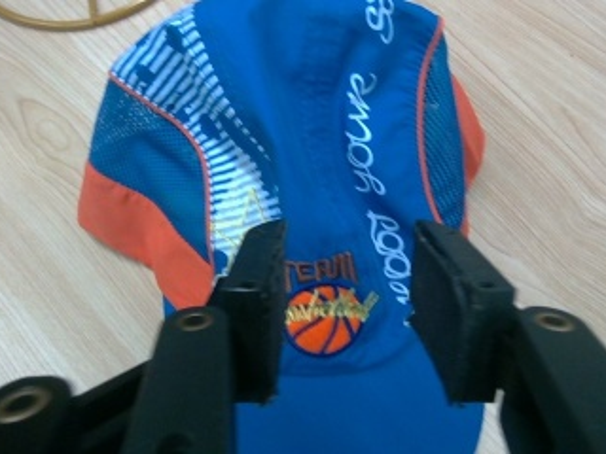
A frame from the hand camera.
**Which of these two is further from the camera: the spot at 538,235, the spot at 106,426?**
the spot at 538,235

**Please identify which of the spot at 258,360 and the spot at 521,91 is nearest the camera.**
the spot at 258,360

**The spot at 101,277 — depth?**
roughly 21.9 centimetres

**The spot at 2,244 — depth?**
roughly 22.4 centimetres

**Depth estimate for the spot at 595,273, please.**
roughly 21.9 centimetres

